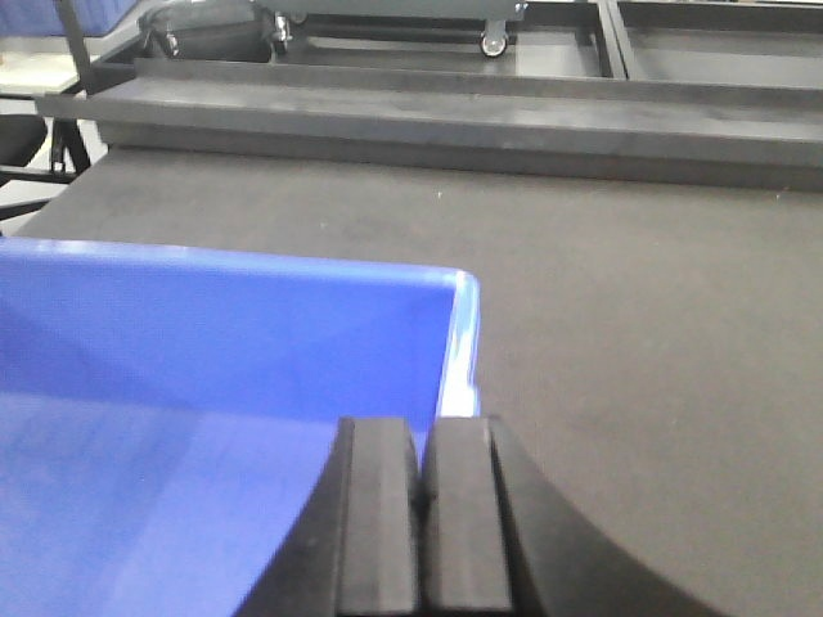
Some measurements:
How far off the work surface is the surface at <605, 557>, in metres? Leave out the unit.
0.388
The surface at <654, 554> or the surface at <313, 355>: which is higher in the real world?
surface at <313, 355>
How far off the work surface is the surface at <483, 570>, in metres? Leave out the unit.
0.383
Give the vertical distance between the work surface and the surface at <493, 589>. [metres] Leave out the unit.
0.384
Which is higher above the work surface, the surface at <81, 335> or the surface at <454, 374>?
surface at <454, 374>
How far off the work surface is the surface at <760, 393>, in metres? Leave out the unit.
0.000
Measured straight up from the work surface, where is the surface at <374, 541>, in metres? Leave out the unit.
0.384
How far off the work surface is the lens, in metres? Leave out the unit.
0.459
